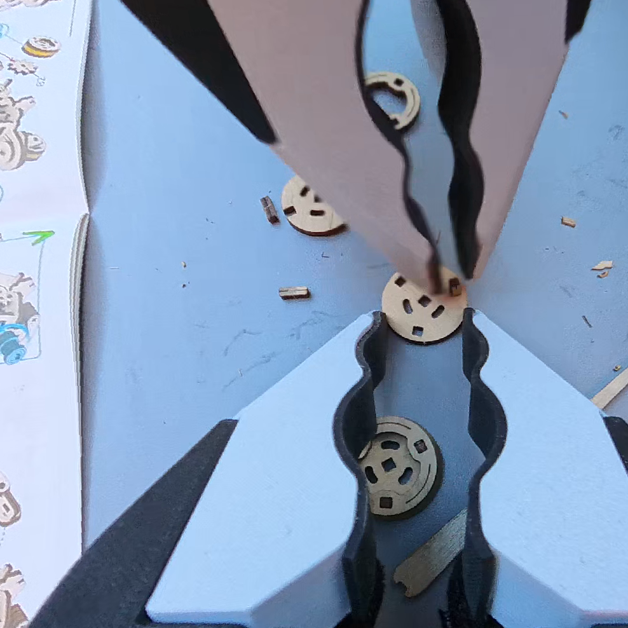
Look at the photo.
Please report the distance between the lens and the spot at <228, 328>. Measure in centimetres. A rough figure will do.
Around 17 cm.
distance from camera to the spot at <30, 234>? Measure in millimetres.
Around 190 mm.
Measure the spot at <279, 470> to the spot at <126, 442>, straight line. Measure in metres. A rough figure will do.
Around 0.09 m.
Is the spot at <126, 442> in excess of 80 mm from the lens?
Yes.
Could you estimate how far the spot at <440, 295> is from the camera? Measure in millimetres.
Around 152 mm.
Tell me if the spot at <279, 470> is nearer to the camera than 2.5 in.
No.
